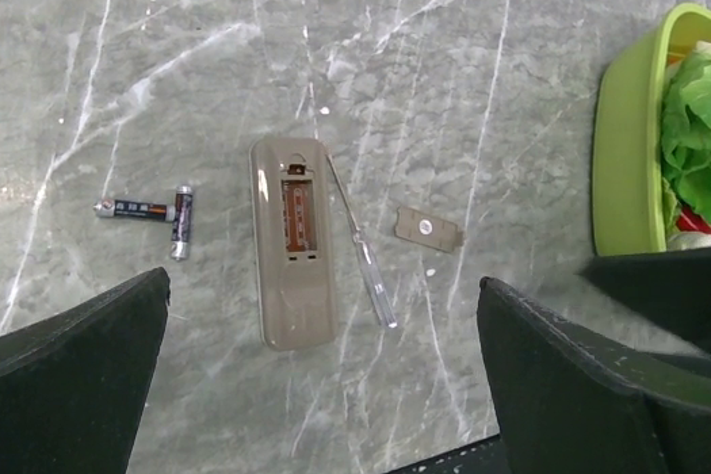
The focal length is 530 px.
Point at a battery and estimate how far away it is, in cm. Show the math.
Pixel: (180, 228)
Endpoints: (179, 259), (184, 186)
Size in pixels = sqrt((184 - 179)^2 + (259 - 186)^2) = 73 px
True size: about 4.3 cm
Depth = focal length * true size / size in pixels = 530 * 4.3 / 73 = 31.2 cm
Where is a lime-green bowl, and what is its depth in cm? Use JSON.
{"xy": [626, 160], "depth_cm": 44.7}
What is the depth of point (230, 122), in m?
0.34
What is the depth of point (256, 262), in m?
0.34
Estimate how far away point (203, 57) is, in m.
0.33
